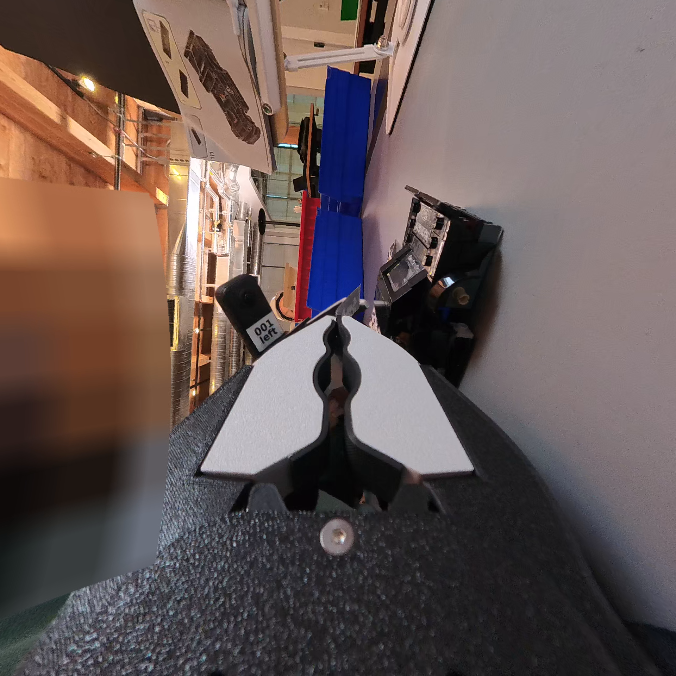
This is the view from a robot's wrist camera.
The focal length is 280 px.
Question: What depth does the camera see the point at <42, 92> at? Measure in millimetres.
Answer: Its depth is about 2562 millimetres.

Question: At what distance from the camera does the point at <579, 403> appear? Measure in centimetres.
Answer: Around 7.9 centimetres.

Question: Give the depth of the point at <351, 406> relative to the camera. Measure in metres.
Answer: Roughly 0.080 metres.

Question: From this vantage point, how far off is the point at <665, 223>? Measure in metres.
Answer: About 0.062 metres.

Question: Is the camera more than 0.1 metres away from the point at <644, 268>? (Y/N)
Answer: N

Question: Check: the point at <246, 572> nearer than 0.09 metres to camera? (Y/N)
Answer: Y

